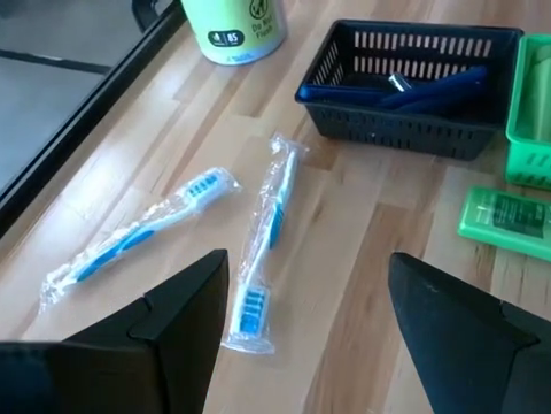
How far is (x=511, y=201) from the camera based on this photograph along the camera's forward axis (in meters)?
0.25

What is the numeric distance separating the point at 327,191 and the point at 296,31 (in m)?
0.24

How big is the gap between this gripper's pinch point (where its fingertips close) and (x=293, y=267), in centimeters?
17.5

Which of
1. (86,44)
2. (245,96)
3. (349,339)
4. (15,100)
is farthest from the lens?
(86,44)

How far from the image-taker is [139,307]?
71 millimetres

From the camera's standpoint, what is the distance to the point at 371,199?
302 millimetres

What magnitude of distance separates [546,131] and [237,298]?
24.2 centimetres

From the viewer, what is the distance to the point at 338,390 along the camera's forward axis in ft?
0.76

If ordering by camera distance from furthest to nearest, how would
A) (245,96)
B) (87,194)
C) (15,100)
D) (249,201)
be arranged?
1. (15,100)
2. (245,96)
3. (87,194)
4. (249,201)

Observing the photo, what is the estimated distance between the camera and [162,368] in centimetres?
6.0

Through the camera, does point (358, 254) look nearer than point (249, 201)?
Yes

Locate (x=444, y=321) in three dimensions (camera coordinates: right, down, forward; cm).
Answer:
(3.5, 2.4, 7.7)

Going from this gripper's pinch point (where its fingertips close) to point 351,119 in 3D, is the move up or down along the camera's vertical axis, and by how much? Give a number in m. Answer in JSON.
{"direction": "up", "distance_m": 0.091}

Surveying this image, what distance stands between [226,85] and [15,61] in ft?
8.48

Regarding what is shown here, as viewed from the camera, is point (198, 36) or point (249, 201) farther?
point (198, 36)

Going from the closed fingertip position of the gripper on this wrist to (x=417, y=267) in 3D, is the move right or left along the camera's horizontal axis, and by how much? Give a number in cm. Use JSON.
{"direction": "right", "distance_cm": 2.5}

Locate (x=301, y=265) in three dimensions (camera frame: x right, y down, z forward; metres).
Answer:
(0.020, 0.044, 0.282)

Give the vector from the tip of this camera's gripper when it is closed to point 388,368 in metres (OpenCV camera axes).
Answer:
(0.061, 0.082, 0.123)

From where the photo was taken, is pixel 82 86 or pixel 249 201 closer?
pixel 249 201

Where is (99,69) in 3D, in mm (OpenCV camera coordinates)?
(-988, -770, 2081)

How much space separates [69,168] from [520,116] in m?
0.41

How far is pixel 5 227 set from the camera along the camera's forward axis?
35.8 centimetres

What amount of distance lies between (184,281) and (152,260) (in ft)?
0.79

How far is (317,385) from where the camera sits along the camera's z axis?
23.4 centimetres

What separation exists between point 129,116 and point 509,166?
1.233 ft

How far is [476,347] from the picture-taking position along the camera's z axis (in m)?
0.07

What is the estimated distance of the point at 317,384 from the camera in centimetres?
23.5
